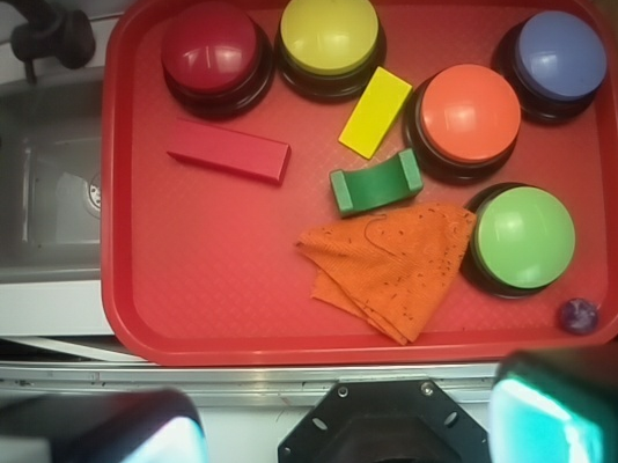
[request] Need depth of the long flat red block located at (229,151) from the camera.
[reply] From the look of it, the long flat red block located at (229,151) is 11.0 in from the camera.
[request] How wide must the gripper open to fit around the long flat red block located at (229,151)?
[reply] Measured across, the long flat red block located at (229,151) comes to 1.2 in.
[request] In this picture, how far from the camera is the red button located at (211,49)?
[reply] The estimated depth of the red button located at (211,49) from the camera is 10.2 in.
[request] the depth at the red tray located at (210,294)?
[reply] In this image, the depth of the red tray located at (210,294) is roughly 11.3 in.
